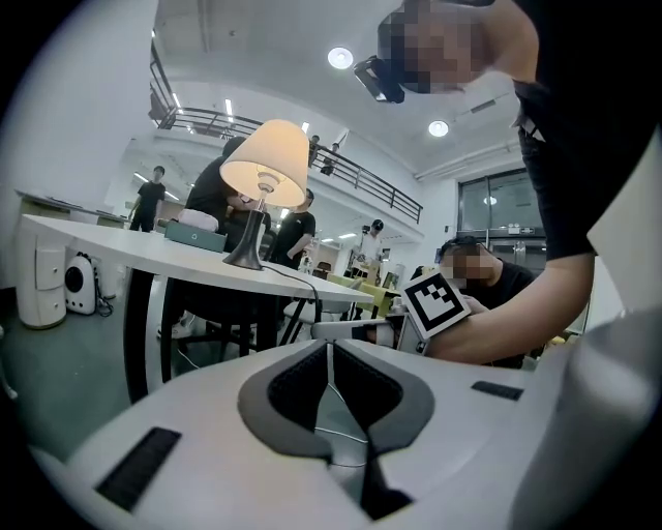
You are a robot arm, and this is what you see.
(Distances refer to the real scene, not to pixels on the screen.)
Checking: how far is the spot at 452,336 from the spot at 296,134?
Around 18.3 inches.
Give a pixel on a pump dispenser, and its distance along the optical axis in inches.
This photo doesn't show any pump dispenser.
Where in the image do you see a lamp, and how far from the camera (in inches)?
267,166, 9.7 inches
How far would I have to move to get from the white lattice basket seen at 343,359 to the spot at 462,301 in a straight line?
This image doesn't seem to have a white lattice basket in it.
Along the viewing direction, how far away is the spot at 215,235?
20.7 inches from the camera.
